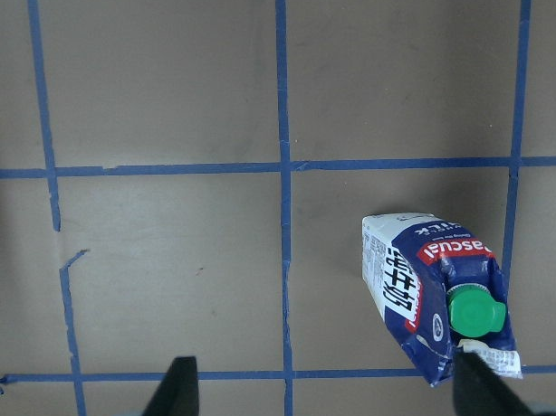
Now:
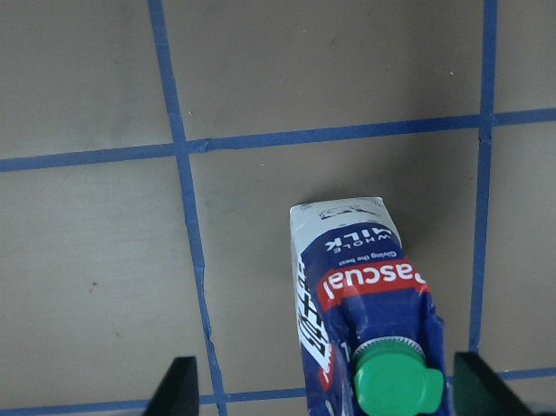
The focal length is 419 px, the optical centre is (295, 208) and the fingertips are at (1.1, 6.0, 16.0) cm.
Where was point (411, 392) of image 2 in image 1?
[485, 317]
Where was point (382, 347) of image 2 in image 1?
[466, 288]
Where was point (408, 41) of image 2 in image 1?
[461, 101]
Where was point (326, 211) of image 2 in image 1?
[401, 216]
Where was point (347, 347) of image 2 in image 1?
[444, 286]
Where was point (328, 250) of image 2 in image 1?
[419, 234]
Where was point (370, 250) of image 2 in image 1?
[452, 232]
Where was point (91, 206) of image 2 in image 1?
[210, 206]
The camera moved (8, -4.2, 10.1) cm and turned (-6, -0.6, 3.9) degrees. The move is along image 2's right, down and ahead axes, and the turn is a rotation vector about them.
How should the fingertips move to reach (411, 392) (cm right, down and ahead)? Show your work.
Match in image 1: (485, 317)
Lens distortion: small
Corrected for the turn = (485, 317) rotated by (6, 0.6, -3.9) degrees = (492, 259)
Shift in y = 259 - 392 = -133 px
Pixels from centre = 259 - 208 = 51 px
Depth = (focal length * move down - pixels from centre * move ahead) / shift = (419 * (-4.2) - 51 * 10.1) / (-133) = (-1759.8 - 515.1) / (-133) = -2274.9 / (-133) = 17.1 cm
Right of the camera = (x - centre x) * depth / focal length = (411 - 295) * 17.1 / 419 = 4.7 cm
Down from the camera = (y - centre y) * depth / focal length = (392 - 208) * 17.1 / 419 = 7.5 cm
From the fingertips = (right, down, depth) - fingertips = (4.7, 7.5, 17.1) - (1.1, 6.0, 16.0) = (3.6, 1.5, 1.1) cm
Between the fingers? maybe
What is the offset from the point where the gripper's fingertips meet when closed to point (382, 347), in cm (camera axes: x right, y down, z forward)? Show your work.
Match in image 1: (466, 288)
Lens distortion: small
Corrected for the turn = (466, 288) rotated by (6, 0.6, -3.9) degrees = (472, 232)
Shift in y = 232 - 347 = -115 px
Pixels from centre = 232 - 208 = 24 px
Depth = (focal length * move down - pixels from centre * move ahead) / shift = (419 * (-4.2) - 24 * 10.1) / (-115) = (-1759.8 - 242.4) / (-115) = -2002.2 / (-115) = 17.4 cm
Right of the camera = (x - centre x) * depth / focal length = (382 - 295) * 17.4 / 419 = 3.6 cm
Down from the camera = (y - centre y) * depth / focal length = (347 - 208) * 17.4 / 419 = 5.8 cm
From the fingertips = (right, down, depth) - fingertips = (3.6, 5.8, 17.4) - (1.1, 6.0, 16.0) = (2.5, -0.2, 1.4) cm
Between the fingers? maybe
